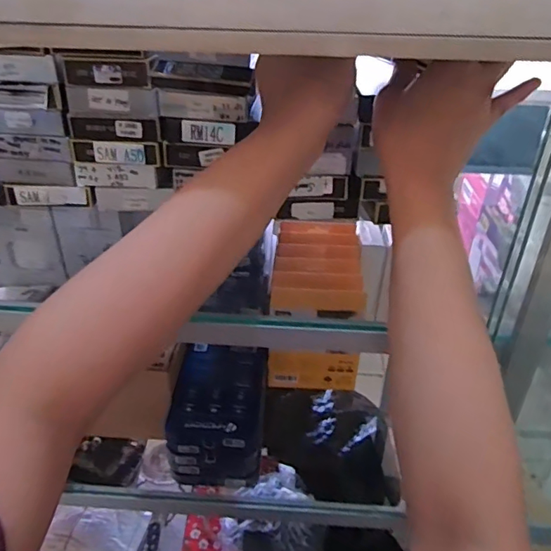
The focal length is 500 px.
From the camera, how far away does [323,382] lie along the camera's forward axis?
2.009 feet

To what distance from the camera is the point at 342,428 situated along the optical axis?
0.68 m

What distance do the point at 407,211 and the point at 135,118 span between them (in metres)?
0.29

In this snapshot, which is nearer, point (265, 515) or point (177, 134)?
point (177, 134)

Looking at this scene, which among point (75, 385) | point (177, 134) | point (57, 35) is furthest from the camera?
point (177, 134)

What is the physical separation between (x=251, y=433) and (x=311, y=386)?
0.15 meters

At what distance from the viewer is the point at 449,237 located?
0.31m

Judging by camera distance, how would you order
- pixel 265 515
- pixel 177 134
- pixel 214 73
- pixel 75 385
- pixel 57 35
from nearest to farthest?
1. pixel 57 35
2. pixel 75 385
3. pixel 214 73
4. pixel 177 134
5. pixel 265 515

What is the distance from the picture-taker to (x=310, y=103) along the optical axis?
29.7 cm

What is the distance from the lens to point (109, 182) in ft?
1.69

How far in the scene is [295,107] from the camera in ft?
0.97

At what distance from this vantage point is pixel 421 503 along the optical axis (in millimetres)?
302

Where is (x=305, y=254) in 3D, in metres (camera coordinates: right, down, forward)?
(0.036, -0.025, 0.605)

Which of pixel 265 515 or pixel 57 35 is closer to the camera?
pixel 57 35

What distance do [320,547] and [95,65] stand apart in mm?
607

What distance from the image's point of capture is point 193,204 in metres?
0.29

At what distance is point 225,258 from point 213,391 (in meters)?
0.25

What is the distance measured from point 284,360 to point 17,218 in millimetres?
403

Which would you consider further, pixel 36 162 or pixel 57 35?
pixel 36 162

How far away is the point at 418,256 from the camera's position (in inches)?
12.29

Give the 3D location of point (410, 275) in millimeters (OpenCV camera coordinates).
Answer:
(85, 0, 315)

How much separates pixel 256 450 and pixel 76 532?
333 mm

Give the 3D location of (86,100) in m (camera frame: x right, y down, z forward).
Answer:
(-0.178, -0.165, 0.472)
